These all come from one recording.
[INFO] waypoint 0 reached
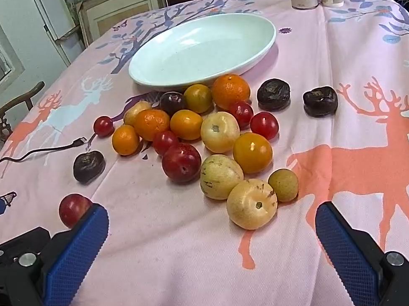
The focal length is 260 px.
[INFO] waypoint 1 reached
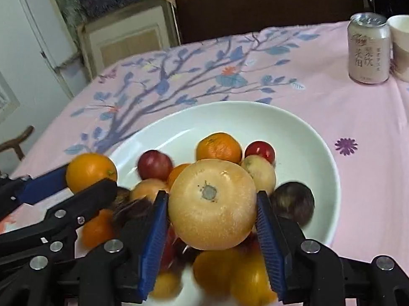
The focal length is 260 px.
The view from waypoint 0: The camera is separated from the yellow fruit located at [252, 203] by 193 mm.
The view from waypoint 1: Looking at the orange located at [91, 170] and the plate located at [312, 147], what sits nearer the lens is the orange.
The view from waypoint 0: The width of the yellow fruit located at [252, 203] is 42 mm.
